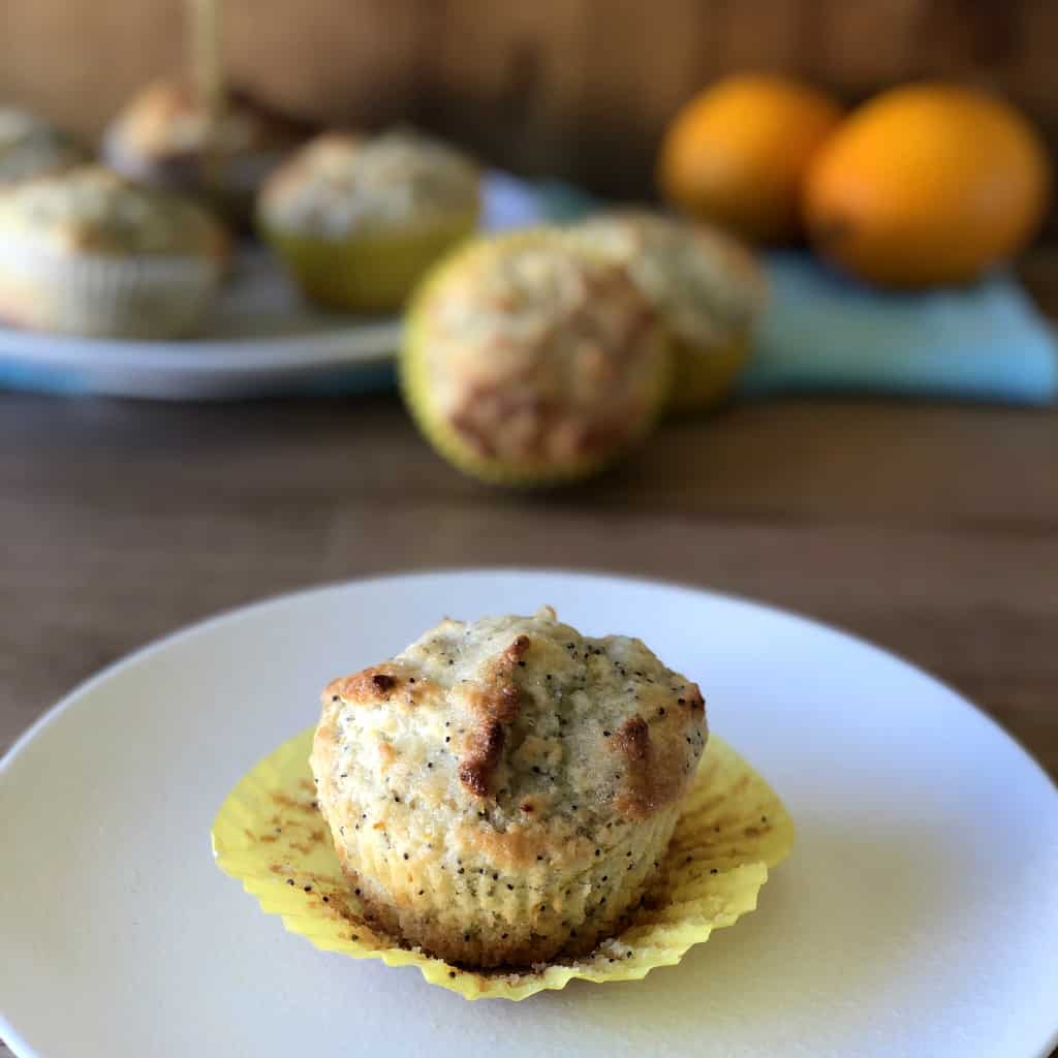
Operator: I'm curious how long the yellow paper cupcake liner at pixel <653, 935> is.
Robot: 9.9 centimeters.
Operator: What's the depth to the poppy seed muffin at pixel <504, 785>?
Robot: 35.1 centimeters.
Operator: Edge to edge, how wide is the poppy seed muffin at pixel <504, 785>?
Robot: 6.8 centimeters.
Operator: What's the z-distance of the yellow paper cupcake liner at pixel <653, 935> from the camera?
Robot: 35.5 centimeters.
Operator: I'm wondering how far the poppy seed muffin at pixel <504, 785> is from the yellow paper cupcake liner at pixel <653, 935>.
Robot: 3.7 centimeters.
